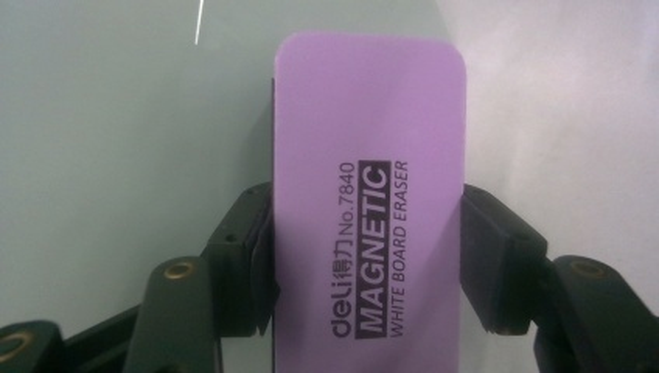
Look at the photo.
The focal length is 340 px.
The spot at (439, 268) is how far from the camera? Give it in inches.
about 3.2 in
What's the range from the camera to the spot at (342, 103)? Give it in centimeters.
about 7.9 cm
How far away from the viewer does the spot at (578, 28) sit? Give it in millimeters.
about 205 mm
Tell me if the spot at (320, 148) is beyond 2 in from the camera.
yes
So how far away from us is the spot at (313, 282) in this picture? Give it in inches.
about 3.0 in
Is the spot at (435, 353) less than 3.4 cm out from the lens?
no
